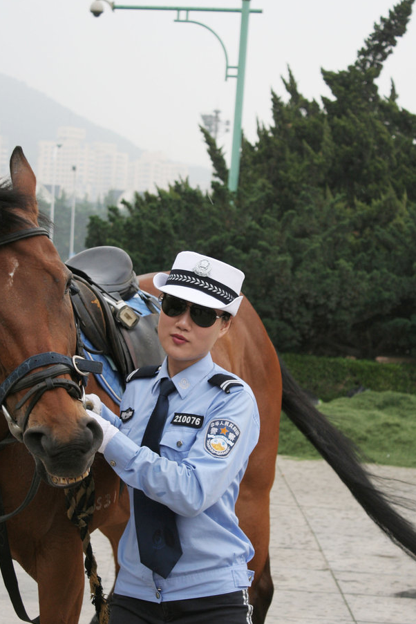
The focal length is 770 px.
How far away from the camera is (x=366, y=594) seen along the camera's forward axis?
4579 millimetres

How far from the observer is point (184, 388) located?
205 centimetres

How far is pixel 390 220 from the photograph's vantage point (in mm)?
14643

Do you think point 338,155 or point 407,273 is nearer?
point 407,273

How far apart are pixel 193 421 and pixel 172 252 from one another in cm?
939

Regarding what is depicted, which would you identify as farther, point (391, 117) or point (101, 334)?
point (391, 117)

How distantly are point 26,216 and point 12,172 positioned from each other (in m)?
0.22

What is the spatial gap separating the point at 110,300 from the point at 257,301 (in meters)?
7.92

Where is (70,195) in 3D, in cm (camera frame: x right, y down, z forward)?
(-1297, -1099, 7204)

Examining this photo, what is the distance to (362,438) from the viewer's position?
8.71m

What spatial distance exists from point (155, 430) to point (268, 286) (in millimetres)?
9204

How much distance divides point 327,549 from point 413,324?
674 cm

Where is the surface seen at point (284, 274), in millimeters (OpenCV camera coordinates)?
(1092, -534, 10937)

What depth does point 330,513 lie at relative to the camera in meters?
6.43

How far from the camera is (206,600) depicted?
1.92m

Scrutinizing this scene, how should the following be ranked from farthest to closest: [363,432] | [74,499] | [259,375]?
1. [363,432]
2. [259,375]
3. [74,499]

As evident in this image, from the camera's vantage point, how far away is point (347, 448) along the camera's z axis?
4.17m

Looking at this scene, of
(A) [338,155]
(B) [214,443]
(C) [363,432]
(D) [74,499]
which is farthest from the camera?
(A) [338,155]

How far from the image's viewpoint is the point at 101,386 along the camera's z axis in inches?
111

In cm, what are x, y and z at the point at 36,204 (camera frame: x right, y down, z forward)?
(-52, -33, 234)

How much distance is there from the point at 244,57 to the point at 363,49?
30.2 feet

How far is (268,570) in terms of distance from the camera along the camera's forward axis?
369cm

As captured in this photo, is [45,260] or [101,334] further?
[101,334]
